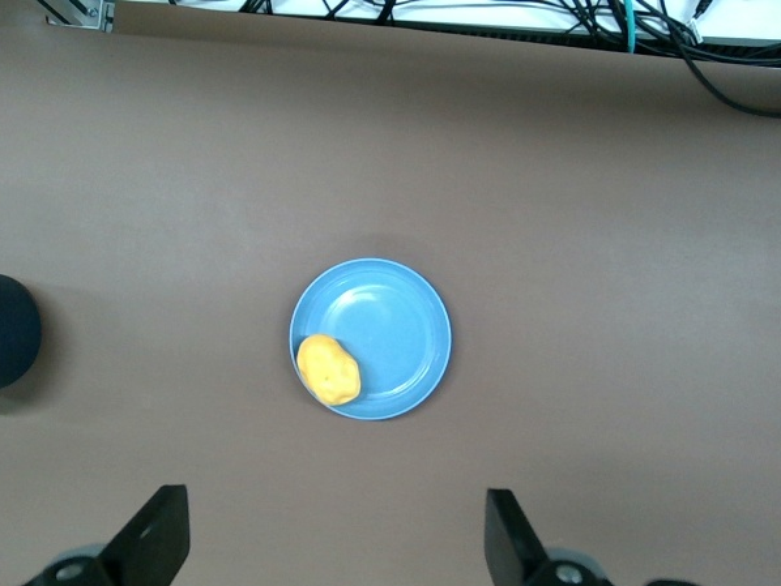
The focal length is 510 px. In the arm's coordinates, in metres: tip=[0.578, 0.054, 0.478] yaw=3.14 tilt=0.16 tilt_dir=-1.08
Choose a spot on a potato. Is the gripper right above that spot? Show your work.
Potato: at (329, 370)
Spot straight below the gripper: (391, 370)
Gap right in the picture ≈ -0.071 m
Gap up in the picture ≈ 0.006 m
Picture right, in the arm's axes = (cos(yaw), sin(yaw)) = (cos(3.14), sin(3.14)) = (-1.000, 0.002)
Picture up, in the arm's axes = (-sin(yaw), cos(yaw)) = (-0.002, -1.000)
Move = gap right × picture right + gap up × picture up = -0.071 × (-1.000, 0.002) + 0.006 × (-0.002, -1.000) = (0.071, -0.006) m
Goal = tip + move = (0.578, 0.054) + (0.071, -0.006) = (0.649, 0.048) m
Length of the move = √(0.071² + (-0.006)²) = 0.071 m
Lined up (within 0.02 m)? 0.071 ≥ 0.02, so no
